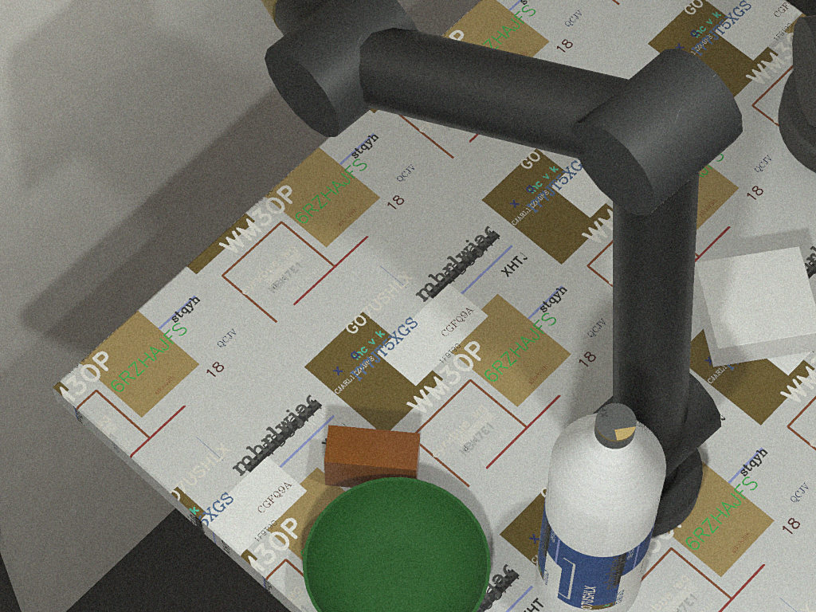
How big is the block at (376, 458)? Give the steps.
True size ≈ 7.8 cm
Edges: (325, 454), (418, 463)
Apparent size = √((418 - 325)² + (463 - 454)²) = 93 px
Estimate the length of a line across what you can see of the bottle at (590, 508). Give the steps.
True size ≈ 8.7 cm
Edges: (544, 502), (655, 517)
Apparent size = √((655 - 544)² + (517 - 502)²) = 112 px
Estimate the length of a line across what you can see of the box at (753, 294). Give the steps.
True size ≈ 9.2 cm
Edges: (747, 254), (764, 357)
Apparent size = √((764 - 747)² + (357 - 254)²) = 104 px
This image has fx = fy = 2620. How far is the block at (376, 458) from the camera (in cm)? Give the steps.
Distance from the camera = focal length × true size / apparent size = 2620 × 7.8 / 93 = 219.7 cm
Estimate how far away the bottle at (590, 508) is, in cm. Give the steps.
Distance from the camera = focal length × true size / apparent size = 2620 × 8.7 / 112 = 203.5 cm
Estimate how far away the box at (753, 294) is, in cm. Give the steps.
Distance from the camera = focal length × true size / apparent size = 2620 × 9.2 / 104 = 231.8 cm
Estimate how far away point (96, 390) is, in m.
2.270
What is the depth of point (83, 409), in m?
2.262
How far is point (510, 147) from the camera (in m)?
2.384
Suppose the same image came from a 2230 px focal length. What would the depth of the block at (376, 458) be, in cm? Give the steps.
Distance from the camera = focal length × true size / apparent size = 2230 × 7.8 / 93 = 187.0 cm
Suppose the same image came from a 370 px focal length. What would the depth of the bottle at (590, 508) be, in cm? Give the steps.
Distance from the camera = focal length × true size / apparent size = 370 × 8.7 / 112 = 28.7 cm
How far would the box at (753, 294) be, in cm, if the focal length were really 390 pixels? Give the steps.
Distance from the camera = focal length × true size / apparent size = 390 × 9.2 / 104 = 34.5 cm
